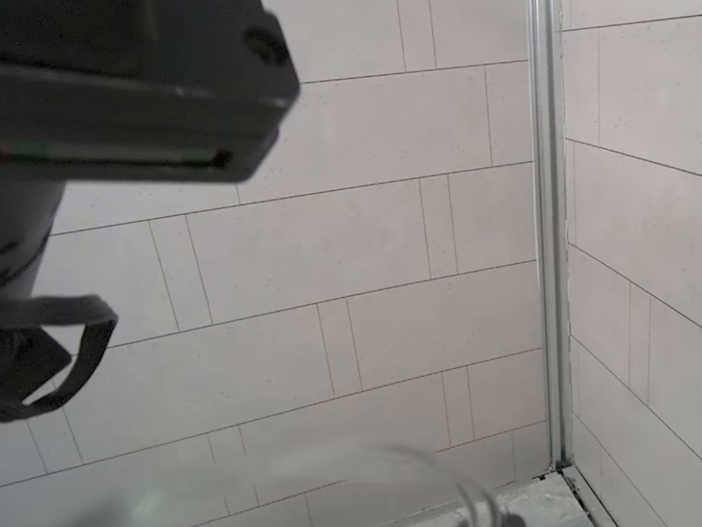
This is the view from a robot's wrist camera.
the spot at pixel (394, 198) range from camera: 0.671 m
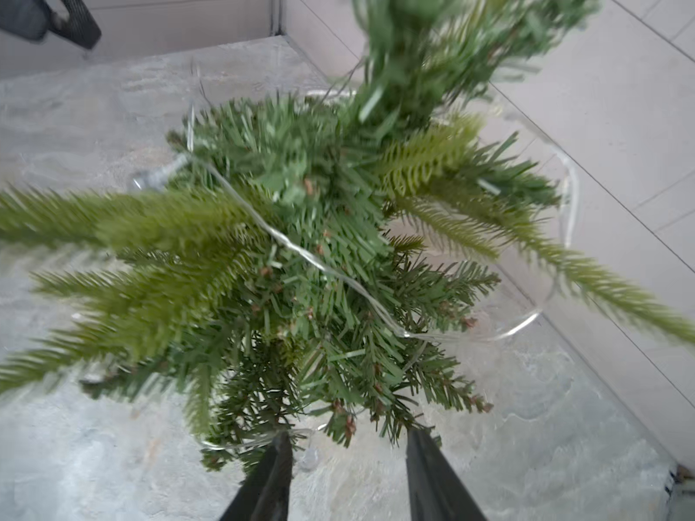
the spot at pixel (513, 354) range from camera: 0.481 m
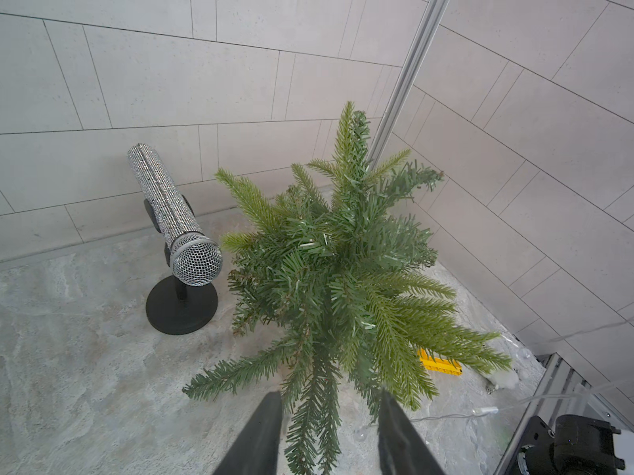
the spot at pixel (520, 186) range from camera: 0.604 m
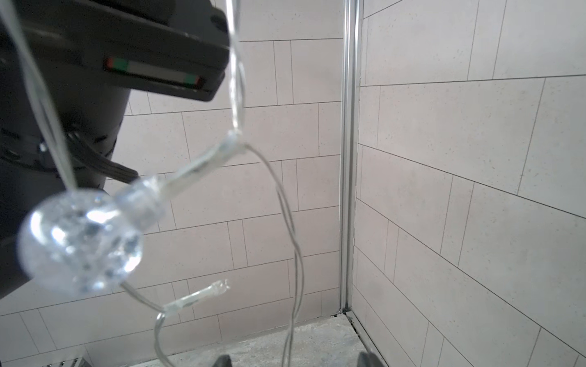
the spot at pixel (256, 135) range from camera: 0.657 m
